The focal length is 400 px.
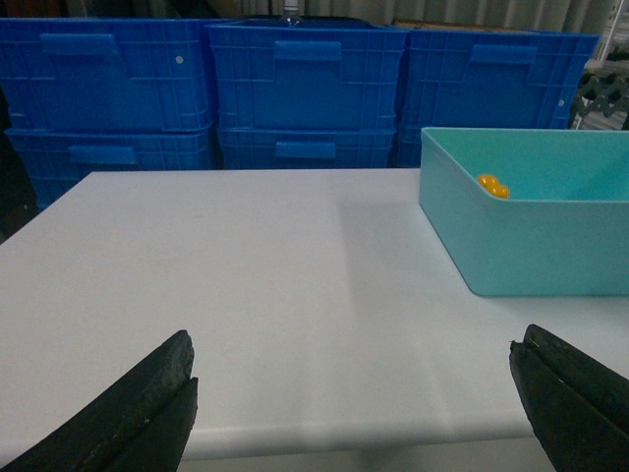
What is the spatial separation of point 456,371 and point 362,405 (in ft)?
0.254

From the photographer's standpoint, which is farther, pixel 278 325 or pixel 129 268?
pixel 129 268

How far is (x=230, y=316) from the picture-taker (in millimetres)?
341

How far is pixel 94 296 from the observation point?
363mm

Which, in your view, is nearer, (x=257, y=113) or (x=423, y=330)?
(x=423, y=330)

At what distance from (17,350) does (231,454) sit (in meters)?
0.193

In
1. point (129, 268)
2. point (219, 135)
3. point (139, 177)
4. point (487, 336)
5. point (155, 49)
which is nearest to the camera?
point (487, 336)

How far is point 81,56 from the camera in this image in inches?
22.43

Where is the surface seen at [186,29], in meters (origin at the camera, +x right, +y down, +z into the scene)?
(-0.193, -0.306, 0.559)

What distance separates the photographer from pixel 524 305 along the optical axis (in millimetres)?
358

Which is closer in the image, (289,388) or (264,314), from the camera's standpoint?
(289,388)

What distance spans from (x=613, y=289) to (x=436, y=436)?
23.7 centimetres

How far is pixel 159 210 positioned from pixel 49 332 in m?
0.230

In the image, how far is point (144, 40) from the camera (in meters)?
0.561

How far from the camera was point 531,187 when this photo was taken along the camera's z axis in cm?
55.4

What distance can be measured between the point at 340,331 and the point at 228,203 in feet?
0.946

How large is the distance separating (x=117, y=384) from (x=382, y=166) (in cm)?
66.7

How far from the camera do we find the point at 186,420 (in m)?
0.091

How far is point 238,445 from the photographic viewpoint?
24.2cm

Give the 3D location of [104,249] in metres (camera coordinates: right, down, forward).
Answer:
(-0.240, 0.004, 0.436)

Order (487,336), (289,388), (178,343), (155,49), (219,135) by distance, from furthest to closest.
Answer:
1. (219,135)
2. (155,49)
3. (487,336)
4. (289,388)
5. (178,343)

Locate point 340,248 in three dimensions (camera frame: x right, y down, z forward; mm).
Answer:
(19, 3, 445)

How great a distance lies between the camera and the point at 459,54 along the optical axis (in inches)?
25.41
